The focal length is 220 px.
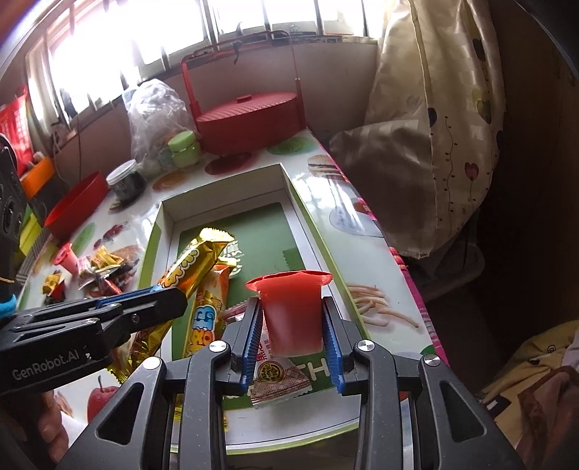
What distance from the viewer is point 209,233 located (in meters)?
0.156

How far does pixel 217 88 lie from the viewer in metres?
0.440

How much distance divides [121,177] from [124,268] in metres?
0.201

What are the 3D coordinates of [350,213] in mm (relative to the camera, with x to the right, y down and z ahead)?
(62, -33, 217)

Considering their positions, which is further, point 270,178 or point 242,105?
point 242,105

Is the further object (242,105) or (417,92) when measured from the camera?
(417,92)

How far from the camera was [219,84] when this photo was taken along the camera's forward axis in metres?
0.434

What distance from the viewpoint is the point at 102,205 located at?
0.367m

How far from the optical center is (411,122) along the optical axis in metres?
0.400

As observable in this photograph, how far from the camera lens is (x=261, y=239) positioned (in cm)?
20.9

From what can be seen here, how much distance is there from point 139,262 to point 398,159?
0.522 metres

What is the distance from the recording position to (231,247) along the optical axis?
0.681 ft

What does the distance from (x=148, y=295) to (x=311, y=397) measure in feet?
0.366

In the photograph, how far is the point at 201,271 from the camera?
0.469 feet

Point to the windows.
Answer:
(145, 36)

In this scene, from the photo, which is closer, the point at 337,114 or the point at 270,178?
the point at 270,178

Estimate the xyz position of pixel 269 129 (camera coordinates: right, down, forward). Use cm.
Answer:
(-3.5, -20.5, 35.5)

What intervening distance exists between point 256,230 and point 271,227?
15 millimetres
